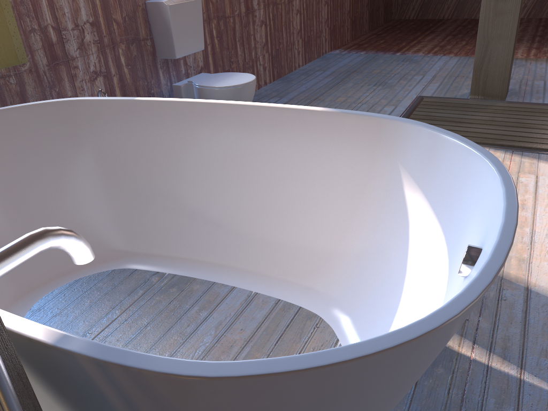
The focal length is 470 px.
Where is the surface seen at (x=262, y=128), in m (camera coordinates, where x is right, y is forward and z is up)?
(-0.04, 1.71, 0.28)

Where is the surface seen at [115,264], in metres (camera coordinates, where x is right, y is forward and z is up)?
(-0.67, 2.02, -0.25)

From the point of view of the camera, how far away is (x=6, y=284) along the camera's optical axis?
1828 mm

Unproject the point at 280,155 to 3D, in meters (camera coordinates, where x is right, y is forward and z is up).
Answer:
(0.02, 1.71, 0.18)

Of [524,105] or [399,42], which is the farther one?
[399,42]

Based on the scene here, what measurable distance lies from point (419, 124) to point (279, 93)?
298cm

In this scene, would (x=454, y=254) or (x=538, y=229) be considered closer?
(x=454, y=254)

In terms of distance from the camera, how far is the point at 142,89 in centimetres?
313

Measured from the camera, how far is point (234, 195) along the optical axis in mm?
1836

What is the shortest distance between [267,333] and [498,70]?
2.95m

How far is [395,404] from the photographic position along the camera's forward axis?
35.7 inches

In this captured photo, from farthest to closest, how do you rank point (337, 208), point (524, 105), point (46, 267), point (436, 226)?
point (524, 105), point (46, 267), point (337, 208), point (436, 226)

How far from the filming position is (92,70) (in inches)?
109

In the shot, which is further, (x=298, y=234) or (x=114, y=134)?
(x=114, y=134)

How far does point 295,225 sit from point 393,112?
214 centimetres

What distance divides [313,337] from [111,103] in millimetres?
1214

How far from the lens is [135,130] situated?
6.31 feet

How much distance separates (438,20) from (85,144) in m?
6.79

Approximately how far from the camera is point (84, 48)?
2.68 m

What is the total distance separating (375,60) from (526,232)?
141 inches

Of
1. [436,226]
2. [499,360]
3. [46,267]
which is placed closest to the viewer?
[436,226]

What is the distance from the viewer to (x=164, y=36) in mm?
3086

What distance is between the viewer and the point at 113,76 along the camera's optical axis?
2.90m
